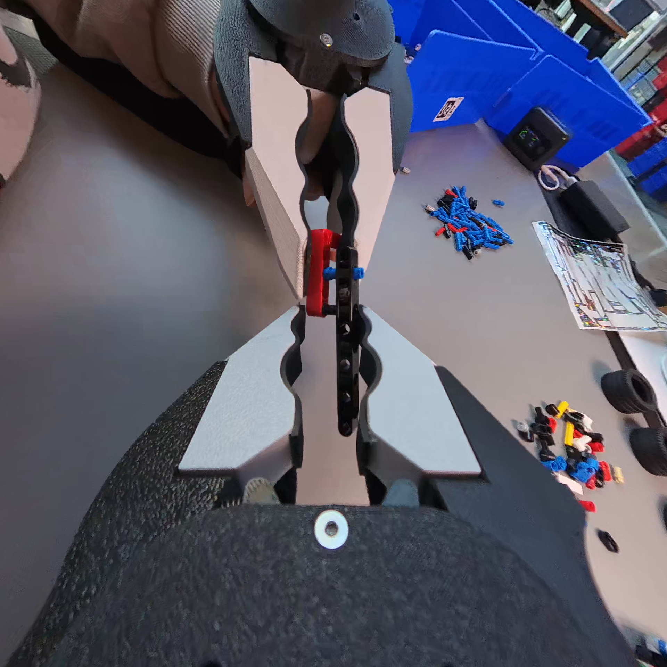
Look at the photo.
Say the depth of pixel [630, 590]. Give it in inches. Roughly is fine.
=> roughly 8 inches
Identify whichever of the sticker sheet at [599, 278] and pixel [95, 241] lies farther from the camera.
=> the sticker sheet at [599, 278]
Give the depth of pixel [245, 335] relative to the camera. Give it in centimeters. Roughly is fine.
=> roughly 18 centimeters
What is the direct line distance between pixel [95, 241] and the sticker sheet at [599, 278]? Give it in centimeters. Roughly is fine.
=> roughly 57 centimeters
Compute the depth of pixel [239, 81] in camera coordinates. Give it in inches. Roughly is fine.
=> roughly 5 inches
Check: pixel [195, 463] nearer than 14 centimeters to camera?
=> yes
